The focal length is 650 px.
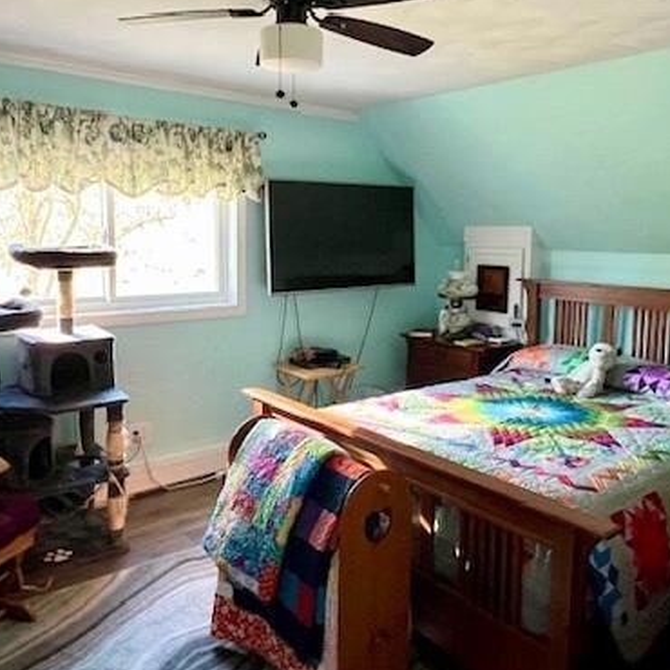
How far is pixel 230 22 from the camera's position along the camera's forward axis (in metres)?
2.51

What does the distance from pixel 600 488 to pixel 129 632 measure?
5.79 ft

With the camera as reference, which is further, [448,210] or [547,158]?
[448,210]

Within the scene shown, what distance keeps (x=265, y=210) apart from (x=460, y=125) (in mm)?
1301

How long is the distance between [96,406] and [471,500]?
5.89 ft

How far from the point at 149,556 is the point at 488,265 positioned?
2911 millimetres

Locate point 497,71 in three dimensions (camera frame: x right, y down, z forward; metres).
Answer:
(0.83, -1.34, 3.23)

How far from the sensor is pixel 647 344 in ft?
12.3

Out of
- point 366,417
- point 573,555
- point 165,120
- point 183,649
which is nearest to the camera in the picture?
point 573,555

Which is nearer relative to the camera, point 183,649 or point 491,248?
point 183,649

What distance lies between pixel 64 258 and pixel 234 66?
125 centimetres

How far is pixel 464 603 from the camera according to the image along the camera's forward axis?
210cm

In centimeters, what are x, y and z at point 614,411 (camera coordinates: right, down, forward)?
(129, 35, 299)

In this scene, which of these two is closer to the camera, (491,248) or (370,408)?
(370,408)

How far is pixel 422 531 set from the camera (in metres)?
2.30

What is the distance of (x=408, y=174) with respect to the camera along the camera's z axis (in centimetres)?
463

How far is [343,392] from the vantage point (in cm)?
449

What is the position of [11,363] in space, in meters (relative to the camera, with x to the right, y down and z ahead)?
(-1.61, 0.13, 3.27)

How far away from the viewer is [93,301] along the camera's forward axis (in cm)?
353

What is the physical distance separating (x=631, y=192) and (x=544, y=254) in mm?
853

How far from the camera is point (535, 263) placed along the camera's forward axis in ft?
14.1

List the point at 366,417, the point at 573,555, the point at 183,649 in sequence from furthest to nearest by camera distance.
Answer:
the point at 366,417 → the point at 183,649 → the point at 573,555

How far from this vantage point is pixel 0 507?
251 centimetres
